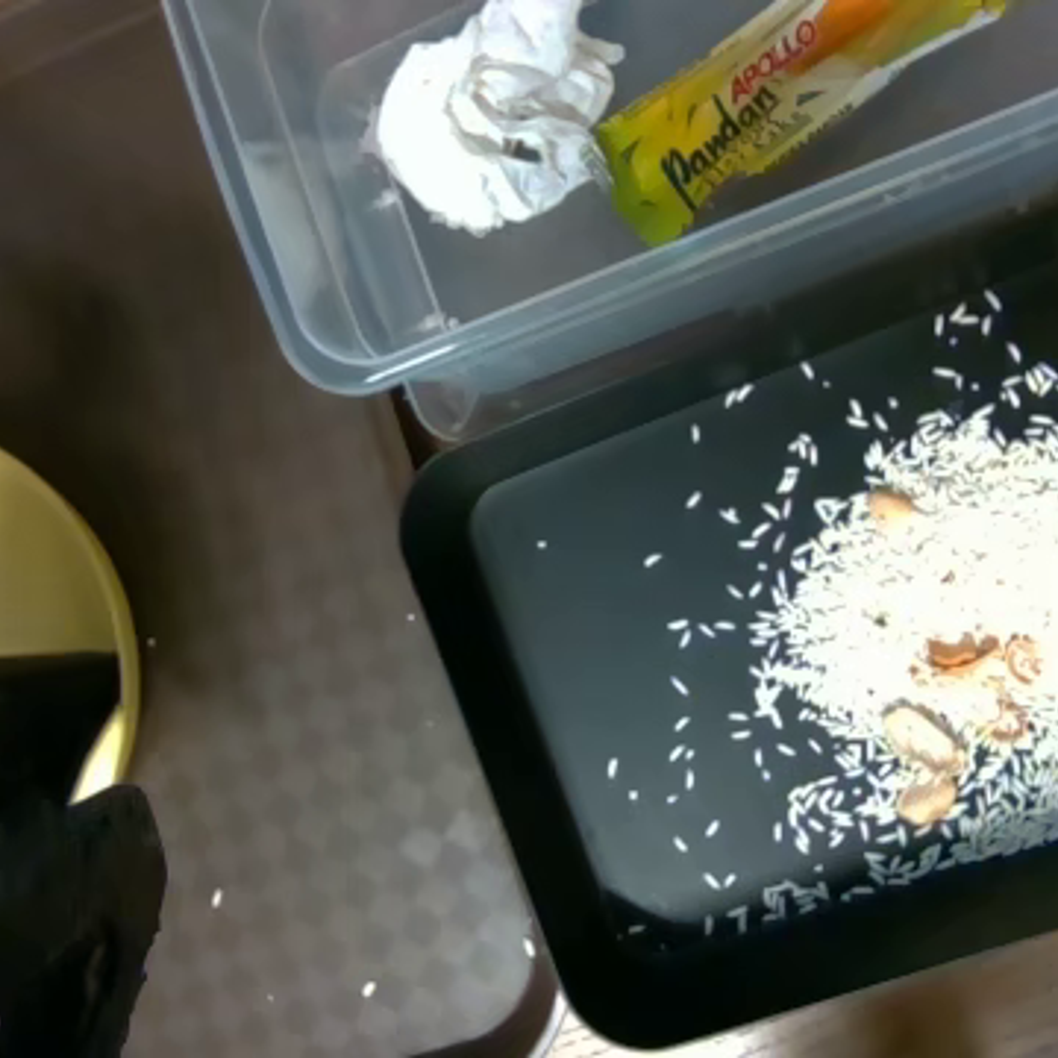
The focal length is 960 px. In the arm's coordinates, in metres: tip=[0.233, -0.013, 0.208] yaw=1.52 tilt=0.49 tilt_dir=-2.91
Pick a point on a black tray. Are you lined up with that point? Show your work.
Black tray: pixel (659, 994)
Going straight down, the gripper lands at: (718, 658)
Offset right in the picture ≈ -0.017 m
Offset up in the picture ≈ -0.104 m
Picture right, in the arm's axes = (cos(yaw), sin(yaw)) = (cos(1.52), sin(1.52)) = (0.051, 0.999)
Picture up, in the arm's axes = (-sin(yaw), cos(yaw)) = (-0.999, 0.051)
Move = offset right · picture right + offset up · picture up = -0.017 · (0.051, 0.999) + (-0.104) · (-0.999, 0.051) = (0.103, -0.022) m
New position = tip + move = (0.233, -0.013) + (0.103, -0.022) = (0.336, -0.035) m
Distance to move = √(0.103² + (-0.022)²) = 0.105 m
Lined up (within 0.02 m)? 0.105 ≥ 0.02, so no
